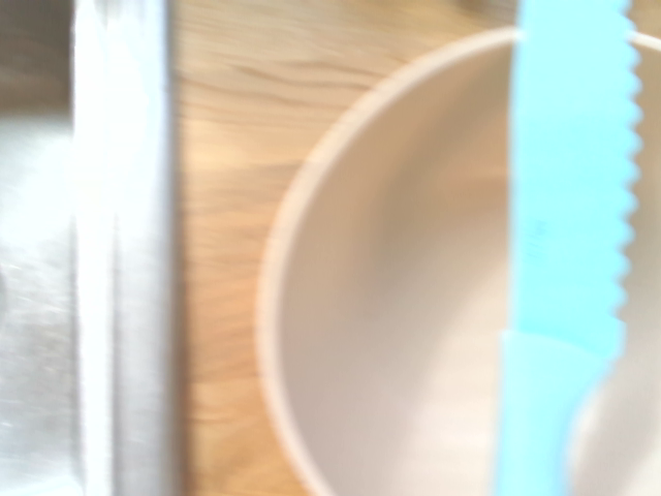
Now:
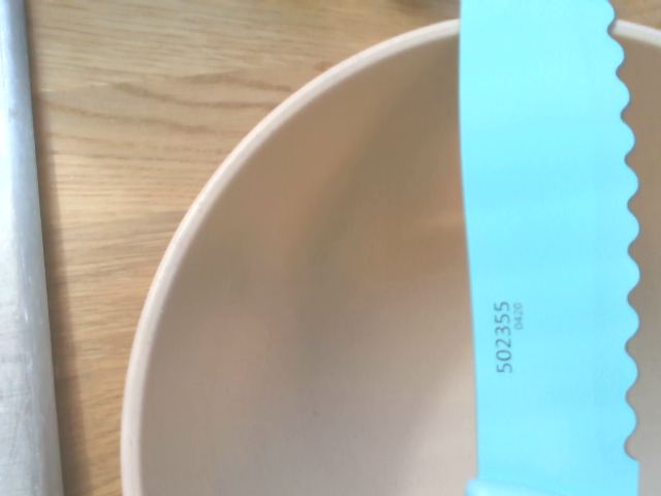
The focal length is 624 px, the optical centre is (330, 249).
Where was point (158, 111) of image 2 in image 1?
[267, 87]
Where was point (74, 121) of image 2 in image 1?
[204, 92]
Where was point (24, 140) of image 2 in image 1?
[167, 104]
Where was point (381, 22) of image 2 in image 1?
[447, 24]
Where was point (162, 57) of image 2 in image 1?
[273, 46]
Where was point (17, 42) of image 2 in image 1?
[165, 30]
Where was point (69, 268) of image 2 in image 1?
[194, 203]
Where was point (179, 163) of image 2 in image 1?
[280, 129]
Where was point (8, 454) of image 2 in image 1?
[143, 337]
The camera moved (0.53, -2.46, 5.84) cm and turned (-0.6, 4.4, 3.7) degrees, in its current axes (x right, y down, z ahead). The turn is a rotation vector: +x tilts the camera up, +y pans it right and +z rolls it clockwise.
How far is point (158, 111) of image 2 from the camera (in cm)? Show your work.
Match in image 1: (267, 87)
Lens distortion: small
Corrected for the turn = (267, 87) rotated by (0.6, -4.4, -3.7) degrees = (207, 84)
Disparity in x = 207 - 158 = 49 px
Pixels from centre = 207 - 330 = -123 px
Depth = (focal length × move right - pixels from centre × move ahead) / disparity = (624 × 0.53 - (-123) × 5.84) / 49 = (330.72 - (-718.32)) / 49 = 1049.04 / 49 = 21.4 cm
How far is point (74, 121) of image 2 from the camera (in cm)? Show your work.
Match in image 1: (204, 92)
Lens distortion: small
Corrected for the turn = (204, 92) rotated by (0.6, -4.4, -3.7) degrees = (142, 92)
Disparity in x = 142 - 74 = 68 px
Pixels from centre = 142 - 330 = -188 px
Depth = (focal length × move right - pixels from centre × move ahead) / disparity = (624 × 0.53 - (-188) × 5.84) / 68 = (330.72 - (-1097.92)) / 68 = 1428.64 / 68 = 21.0 cm
